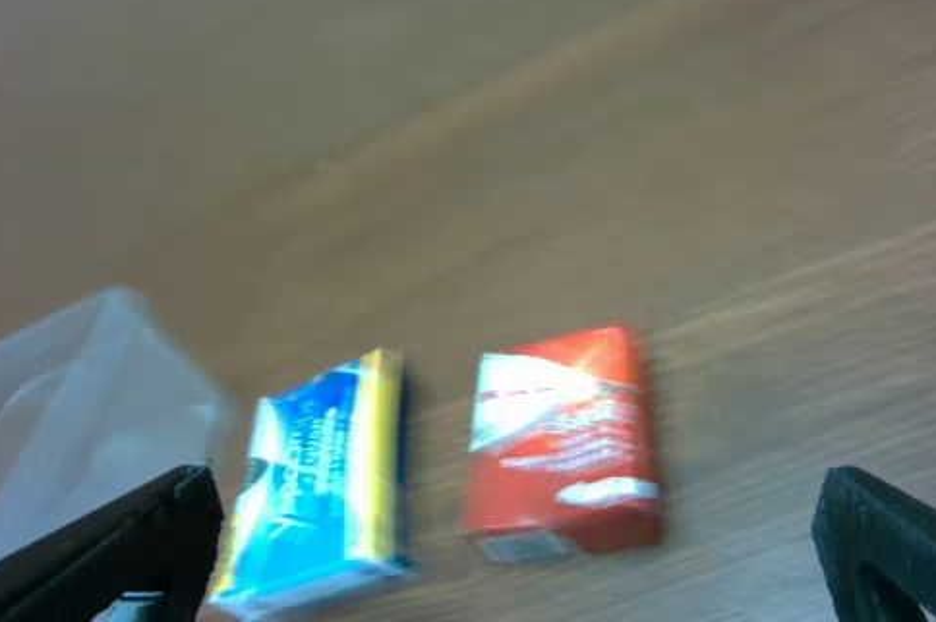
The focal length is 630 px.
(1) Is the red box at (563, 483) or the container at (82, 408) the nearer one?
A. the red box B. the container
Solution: A. the red box
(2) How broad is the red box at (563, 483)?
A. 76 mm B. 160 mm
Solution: A. 76 mm
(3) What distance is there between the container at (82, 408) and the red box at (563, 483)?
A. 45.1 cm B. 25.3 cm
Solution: B. 25.3 cm
